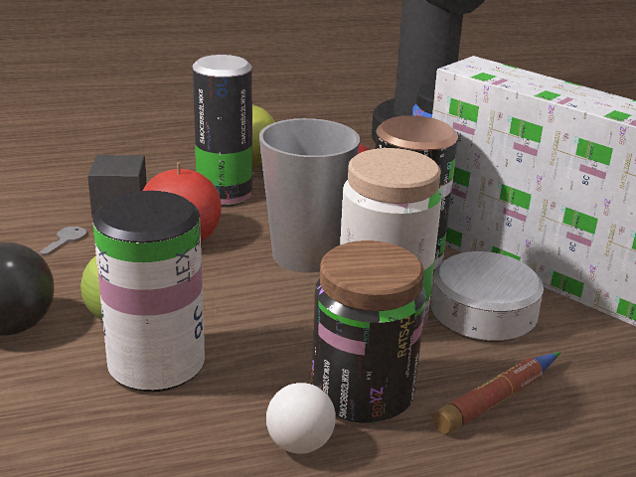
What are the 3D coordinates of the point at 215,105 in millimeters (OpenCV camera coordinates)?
(-91, -118, 781)

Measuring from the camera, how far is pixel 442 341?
0.65 meters

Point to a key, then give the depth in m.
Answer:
(65, 238), 0.764 m

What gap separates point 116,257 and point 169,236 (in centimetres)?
3.5

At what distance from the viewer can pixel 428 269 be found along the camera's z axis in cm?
63.3

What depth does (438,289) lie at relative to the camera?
2.166 ft

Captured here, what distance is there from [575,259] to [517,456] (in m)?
0.21

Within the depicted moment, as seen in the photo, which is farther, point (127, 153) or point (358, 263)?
point (127, 153)

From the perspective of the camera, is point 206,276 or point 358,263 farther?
point 206,276

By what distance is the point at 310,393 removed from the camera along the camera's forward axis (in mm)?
529

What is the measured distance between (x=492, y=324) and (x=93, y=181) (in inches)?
14.80

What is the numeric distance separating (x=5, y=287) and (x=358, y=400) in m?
0.25

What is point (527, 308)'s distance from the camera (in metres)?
0.64

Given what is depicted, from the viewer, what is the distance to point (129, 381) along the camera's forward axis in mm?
585

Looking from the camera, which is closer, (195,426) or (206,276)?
(195,426)

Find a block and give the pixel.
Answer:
(114, 178)

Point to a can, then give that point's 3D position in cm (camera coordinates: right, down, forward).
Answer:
(224, 125), at (-8.4, -10.2, 79.0)

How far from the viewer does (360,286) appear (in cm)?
52.2

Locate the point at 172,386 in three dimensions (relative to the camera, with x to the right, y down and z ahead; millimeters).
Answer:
(-97, 99, 589)

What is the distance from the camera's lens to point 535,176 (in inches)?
27.25

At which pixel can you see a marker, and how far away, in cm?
(491,393), 57.7 cm
